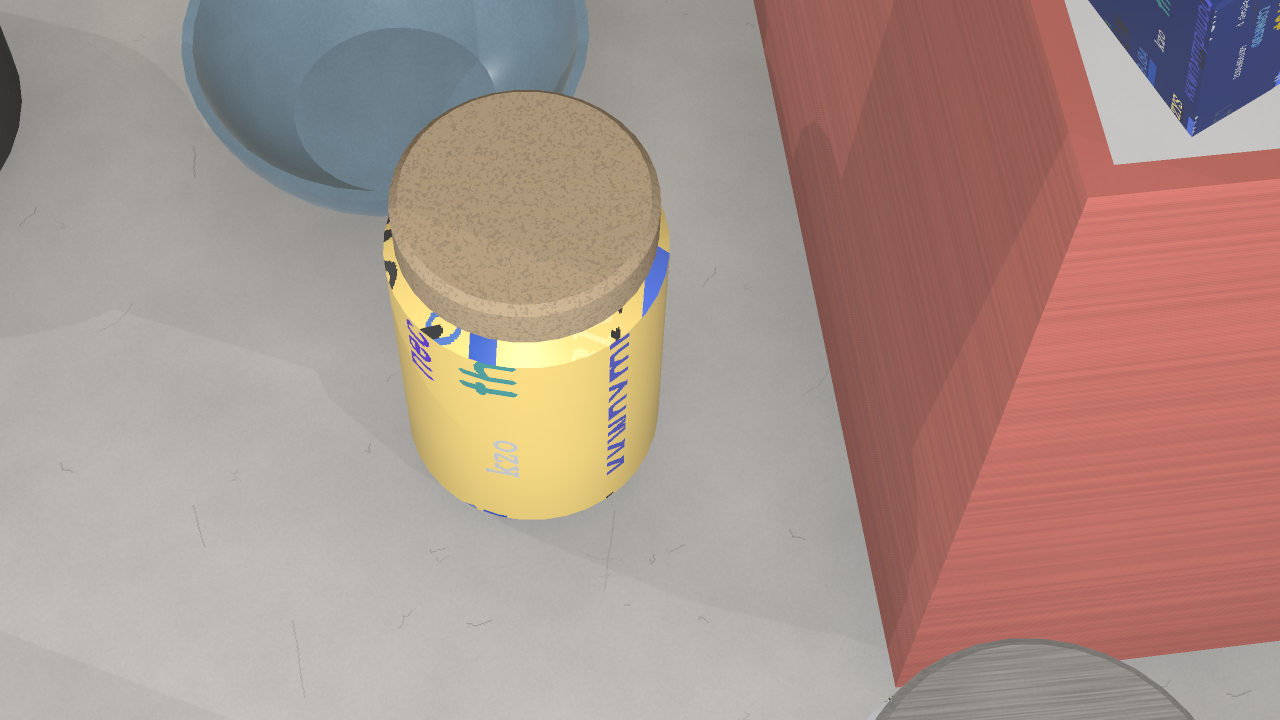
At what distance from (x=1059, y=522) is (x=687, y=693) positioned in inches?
4.69

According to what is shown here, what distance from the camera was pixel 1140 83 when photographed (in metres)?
0.467

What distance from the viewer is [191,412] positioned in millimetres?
539

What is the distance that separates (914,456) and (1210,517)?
6.6cm

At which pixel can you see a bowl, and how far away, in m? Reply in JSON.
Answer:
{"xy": [363, 79], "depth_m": 0.589}

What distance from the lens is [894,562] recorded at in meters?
0.492

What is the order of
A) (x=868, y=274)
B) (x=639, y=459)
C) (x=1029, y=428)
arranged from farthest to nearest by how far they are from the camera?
(x=639, y=459)
(x=868, y=274)
(x=1029, y=428)

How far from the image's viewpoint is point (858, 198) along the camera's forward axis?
489 mm

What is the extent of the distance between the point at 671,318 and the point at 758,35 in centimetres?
10.2

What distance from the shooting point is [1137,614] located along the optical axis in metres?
0.484

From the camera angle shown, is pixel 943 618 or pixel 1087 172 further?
pixel 943 618

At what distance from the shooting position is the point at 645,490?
0.532 meters

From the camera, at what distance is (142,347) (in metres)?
0.549

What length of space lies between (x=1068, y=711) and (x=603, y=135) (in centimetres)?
16.7

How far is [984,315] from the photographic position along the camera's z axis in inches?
15.11

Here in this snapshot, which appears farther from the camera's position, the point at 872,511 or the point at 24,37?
the point at 24,37

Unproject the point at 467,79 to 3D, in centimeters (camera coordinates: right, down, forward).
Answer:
(-5.0, -8.2, 59.0)

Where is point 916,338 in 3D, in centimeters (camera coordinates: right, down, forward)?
(6.1, -0.5, 44.3)
